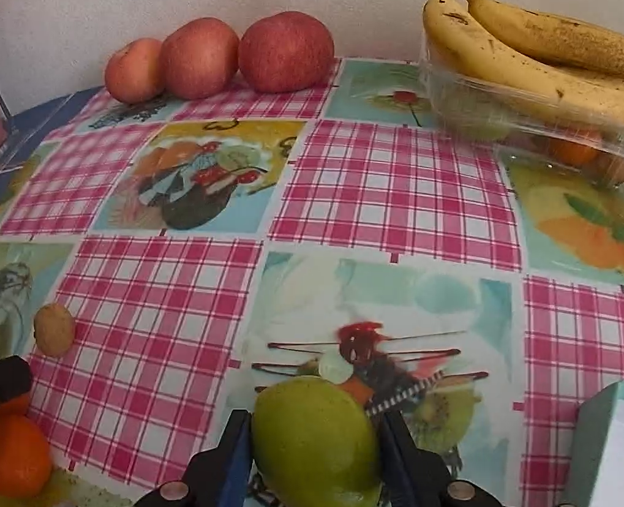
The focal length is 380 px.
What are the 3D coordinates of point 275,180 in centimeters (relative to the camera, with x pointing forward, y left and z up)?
(21.3, 2.0, 4.2)

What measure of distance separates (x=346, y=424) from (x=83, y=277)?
0.565 ft

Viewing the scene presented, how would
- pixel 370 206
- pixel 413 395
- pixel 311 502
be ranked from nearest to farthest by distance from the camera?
pixel 311 502, pixel 413 395, pixel 370 206

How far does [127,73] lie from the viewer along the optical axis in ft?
0.987

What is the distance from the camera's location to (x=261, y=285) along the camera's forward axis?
16.9 cm

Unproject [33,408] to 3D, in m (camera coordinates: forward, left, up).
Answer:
(0.140, 0.144, -0.071)

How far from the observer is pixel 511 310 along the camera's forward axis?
0.484 ft

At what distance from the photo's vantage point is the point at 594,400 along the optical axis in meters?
0.105

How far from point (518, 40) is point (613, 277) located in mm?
159

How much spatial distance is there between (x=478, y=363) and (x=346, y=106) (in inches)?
8.32

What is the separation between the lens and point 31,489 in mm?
101

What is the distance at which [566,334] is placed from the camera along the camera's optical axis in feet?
0.450

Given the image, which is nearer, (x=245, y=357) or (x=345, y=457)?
(x=345, y=457)

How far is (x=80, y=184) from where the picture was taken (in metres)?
0.244

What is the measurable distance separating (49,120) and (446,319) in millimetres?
489

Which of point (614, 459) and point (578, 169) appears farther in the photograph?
point (578, 169)

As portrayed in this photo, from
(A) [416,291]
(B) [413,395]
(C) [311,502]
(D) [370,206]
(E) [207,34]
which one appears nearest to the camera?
(C) [311,502]

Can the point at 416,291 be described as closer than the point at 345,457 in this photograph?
No

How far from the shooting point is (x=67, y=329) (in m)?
0.155

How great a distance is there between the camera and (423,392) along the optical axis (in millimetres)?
133

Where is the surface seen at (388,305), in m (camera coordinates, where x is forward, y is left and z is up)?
(0.156, -0.033, -0.021)

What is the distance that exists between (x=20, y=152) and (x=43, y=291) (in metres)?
0.272

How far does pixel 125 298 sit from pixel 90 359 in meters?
0.036
